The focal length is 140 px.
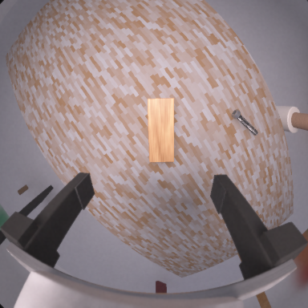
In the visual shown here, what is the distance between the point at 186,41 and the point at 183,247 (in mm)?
683

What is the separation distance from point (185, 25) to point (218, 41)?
96 millimetres

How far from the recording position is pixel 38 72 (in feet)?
0.954

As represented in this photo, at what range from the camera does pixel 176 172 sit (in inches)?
14.19

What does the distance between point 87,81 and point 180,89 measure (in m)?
0.241

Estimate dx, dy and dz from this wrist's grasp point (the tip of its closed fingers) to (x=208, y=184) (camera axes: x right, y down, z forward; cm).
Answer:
(15.9, 6.3, 26.2)

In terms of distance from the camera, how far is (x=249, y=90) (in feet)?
0.927

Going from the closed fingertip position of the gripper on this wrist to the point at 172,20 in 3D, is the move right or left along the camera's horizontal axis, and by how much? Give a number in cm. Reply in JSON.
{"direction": "right", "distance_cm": 4.3}

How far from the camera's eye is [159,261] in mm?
493

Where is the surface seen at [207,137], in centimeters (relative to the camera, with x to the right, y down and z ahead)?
(13.6, -4.2, 32.9)

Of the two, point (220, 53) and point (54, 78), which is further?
point (54, 78)

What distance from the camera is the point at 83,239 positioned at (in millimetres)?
1747

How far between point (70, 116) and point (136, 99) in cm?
19.6

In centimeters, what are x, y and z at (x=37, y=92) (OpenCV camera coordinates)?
(-38.7, -19.7, 31.1)

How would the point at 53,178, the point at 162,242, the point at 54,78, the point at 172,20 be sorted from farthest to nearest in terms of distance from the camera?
the point at 53,178
the point at 162,242
the point at 54,78
the point at 172,20

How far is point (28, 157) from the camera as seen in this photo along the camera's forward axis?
4.548 ft

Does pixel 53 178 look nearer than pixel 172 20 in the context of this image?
No

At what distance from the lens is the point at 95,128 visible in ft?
1.108

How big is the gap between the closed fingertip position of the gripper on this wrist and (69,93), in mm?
367

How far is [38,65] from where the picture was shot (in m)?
0.283

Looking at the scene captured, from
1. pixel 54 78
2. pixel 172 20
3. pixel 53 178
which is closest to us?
pixel 172 20

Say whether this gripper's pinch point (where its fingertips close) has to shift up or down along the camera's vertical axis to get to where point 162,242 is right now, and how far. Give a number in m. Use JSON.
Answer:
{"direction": "down", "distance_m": 0.308}

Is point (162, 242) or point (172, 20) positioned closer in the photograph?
point (172, 20)

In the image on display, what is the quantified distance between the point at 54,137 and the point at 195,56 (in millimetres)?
454

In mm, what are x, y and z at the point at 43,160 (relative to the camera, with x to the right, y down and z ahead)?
(-1404, 85, 1377)

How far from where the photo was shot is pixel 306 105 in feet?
3.128

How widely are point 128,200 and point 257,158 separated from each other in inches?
16.26
